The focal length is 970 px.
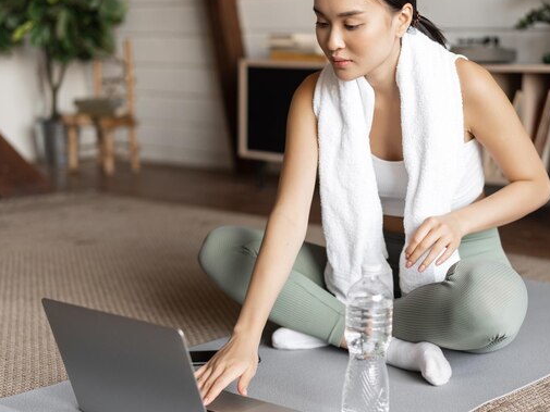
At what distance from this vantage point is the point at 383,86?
1735 mm

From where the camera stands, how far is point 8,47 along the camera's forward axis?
16.1 feet

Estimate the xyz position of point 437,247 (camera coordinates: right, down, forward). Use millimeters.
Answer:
(238, 61, 1417)

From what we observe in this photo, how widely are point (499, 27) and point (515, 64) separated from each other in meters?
0.35

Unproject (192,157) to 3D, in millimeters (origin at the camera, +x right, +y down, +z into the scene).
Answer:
(-427, -253, 4993)

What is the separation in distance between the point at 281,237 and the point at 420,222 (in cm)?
25

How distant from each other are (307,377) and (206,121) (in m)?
3.35

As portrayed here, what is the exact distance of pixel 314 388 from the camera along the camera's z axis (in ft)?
5.18

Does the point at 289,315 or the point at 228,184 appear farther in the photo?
the point at 228,184

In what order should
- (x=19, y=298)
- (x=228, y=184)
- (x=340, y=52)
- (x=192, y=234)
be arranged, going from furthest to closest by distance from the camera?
(x=228, y=184) → (x=192, y=234) → (x=19, y=298) → (x=340, y=52)

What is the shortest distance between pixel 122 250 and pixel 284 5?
181cm

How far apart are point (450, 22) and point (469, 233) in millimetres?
2234

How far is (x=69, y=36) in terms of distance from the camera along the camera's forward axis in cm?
483

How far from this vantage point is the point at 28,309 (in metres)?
2.20

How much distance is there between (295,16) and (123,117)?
110 cm

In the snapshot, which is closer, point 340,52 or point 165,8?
point 340,52

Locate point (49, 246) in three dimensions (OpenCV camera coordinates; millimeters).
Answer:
(-686, 123, 2948)

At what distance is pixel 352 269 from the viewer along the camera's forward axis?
5.72 feet

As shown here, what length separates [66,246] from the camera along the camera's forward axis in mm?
2944

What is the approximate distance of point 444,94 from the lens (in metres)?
1.66

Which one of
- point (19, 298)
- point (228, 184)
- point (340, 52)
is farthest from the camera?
point (228, 184)

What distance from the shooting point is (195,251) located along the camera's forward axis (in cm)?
283

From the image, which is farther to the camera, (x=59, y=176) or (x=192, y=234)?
(x=59, y=176)
